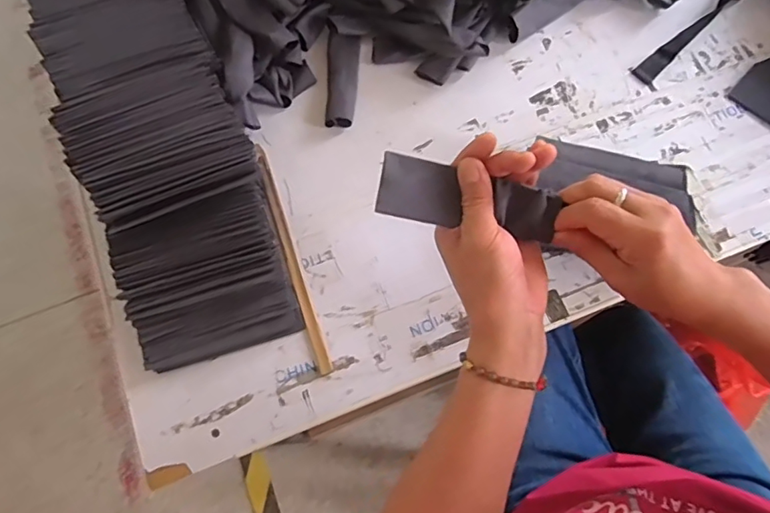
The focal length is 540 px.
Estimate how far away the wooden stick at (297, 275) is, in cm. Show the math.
Endpoints: (258, 145), (326, 376)
Actual span ≈ 25.7 cm
Apparent span = √((326 - 258)² + (376 - 145)²) = 241 px
Depth = focal length × actual span / apparent span = 540 × 25.7 / 241 = 57.6 cm
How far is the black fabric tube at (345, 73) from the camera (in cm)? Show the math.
Endpoints: (345, 34), (338, 127)
Actual span ≈ 10.9 cm
Apparent span = √((345 - 338)² + (127 - 34)²) = 93 px
Depth = focal length × actual span / apparent span = 540 × 10.9 / 93 = 63.3 cm
